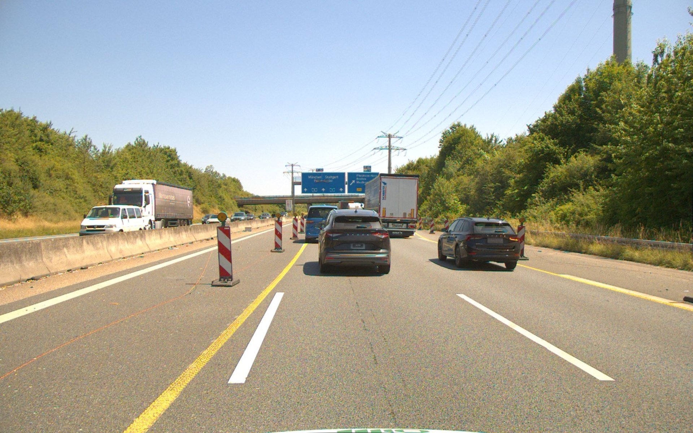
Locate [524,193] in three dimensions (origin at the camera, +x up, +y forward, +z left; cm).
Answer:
(145, 4535, -1344)

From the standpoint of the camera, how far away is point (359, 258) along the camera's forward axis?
1396 centimetres

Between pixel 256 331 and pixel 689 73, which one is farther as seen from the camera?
pixel 689 73

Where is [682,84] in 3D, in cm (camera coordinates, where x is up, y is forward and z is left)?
(564, 2677, -1516)

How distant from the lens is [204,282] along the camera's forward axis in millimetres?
12630

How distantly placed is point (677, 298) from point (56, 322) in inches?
430

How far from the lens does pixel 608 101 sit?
4323 cm

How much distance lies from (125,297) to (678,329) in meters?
8.88

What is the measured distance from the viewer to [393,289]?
11.8 metres

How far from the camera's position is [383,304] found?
9939mm

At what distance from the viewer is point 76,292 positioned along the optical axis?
36.0ft

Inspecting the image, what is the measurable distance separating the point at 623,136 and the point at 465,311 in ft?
82.5

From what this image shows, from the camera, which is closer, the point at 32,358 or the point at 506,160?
the point at 32,358

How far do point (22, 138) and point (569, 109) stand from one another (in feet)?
194

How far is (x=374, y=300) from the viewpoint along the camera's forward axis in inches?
410

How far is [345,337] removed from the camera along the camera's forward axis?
7.26 meters

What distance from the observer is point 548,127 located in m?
46.3

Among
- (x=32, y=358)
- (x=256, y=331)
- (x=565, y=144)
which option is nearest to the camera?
(x=32, y=358)

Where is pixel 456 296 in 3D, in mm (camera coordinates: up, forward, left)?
(-1505, 11002, -1976)

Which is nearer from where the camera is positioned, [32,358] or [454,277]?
[32,358]

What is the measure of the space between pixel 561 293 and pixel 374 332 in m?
5.85

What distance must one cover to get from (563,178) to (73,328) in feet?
121

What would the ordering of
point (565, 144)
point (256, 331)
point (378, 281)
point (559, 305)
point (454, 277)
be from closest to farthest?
point (256, 331) → point (559, 305) → point (378, 281) → point (454, 277) → point (565, 144)
